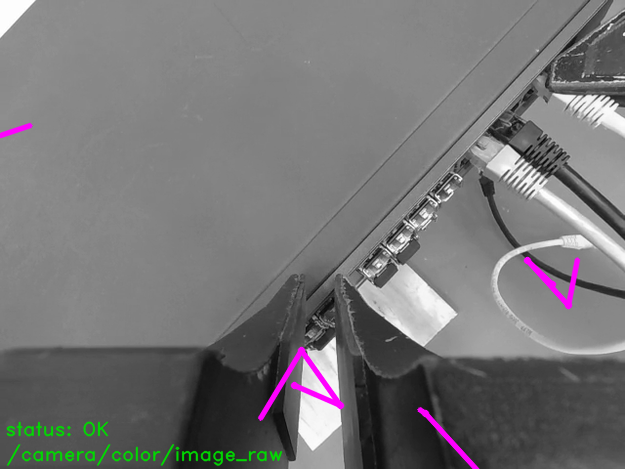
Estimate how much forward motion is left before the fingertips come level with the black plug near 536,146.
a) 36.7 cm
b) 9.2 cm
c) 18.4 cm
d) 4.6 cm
d
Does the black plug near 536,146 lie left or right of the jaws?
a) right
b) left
a
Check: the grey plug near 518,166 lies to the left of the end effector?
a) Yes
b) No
b
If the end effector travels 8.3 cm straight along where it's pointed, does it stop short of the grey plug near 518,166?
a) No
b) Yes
a
